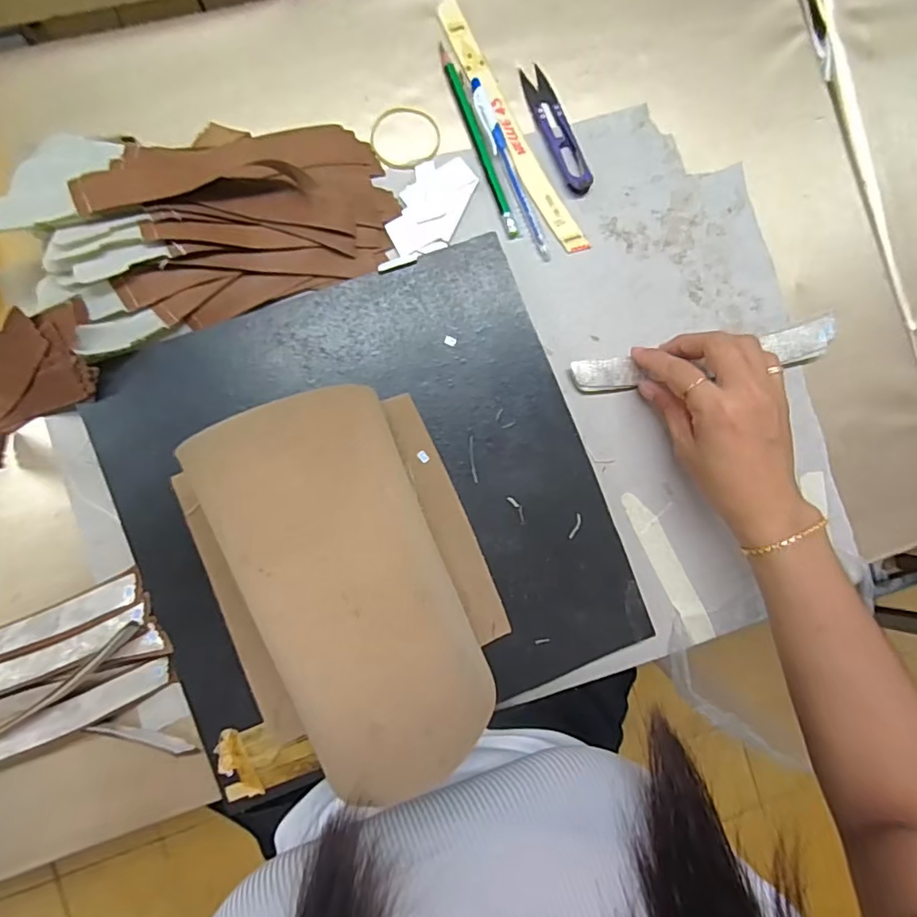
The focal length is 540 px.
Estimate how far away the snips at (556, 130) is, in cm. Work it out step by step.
Opposite edges: (522, 70), (579, 197)
Physical size parallel to the image plane ≈ 10.3 cm
Size in the image = √((579 − 522)² + (197 − 70)²) = 139 px
Distance = focal length × physical size / size in the image = 540 × 10.3 / 139 = 40.0 cm
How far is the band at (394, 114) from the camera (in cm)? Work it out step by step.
Opposite edges: (369, 138), (441, 138)
Physical size parallel to the image plane ≈ 5.2 cm
Size in the image = 441 − 369 = 72 px
Distance = focal length × physical size / size in the image = 540 × 5.2 / 72 = 39.0 cm
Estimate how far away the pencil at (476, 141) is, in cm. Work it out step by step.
Opposite edges: (440, 43), (517, 238)
Physical size parallel to the image plane ≈ 15.3 cm
Size in the image = √((517 − 440)² + (238 − 43)²) = 210 px
Distance = focal length × physical size / size in the image = 540 × 15.3 / 210 = 39.3 cm
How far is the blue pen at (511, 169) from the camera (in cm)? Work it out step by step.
Opposite edges: (471, 78), (546, 261)
Physical size parallel to the image plane ≈ 14.4 cm
Size in the image = √((546 − 471)² + (261 − 78)²) = 198 px
Distance = focal length × physical size / size in the image = 540 × 14.4 / 198 = 39.3 cm
